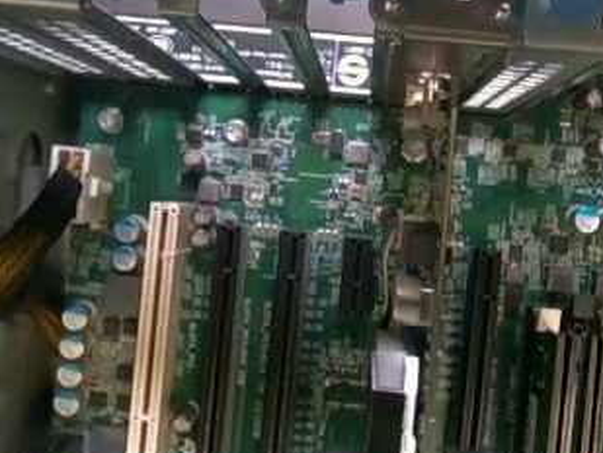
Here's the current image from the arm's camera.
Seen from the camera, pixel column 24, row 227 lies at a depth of 19.3 cm.
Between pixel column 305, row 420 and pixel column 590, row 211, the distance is 11.4 cm.
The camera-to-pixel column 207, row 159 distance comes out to 25.5 cm.
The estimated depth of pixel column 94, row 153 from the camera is 23.9 cm.
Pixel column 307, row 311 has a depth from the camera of 25.4 cm.
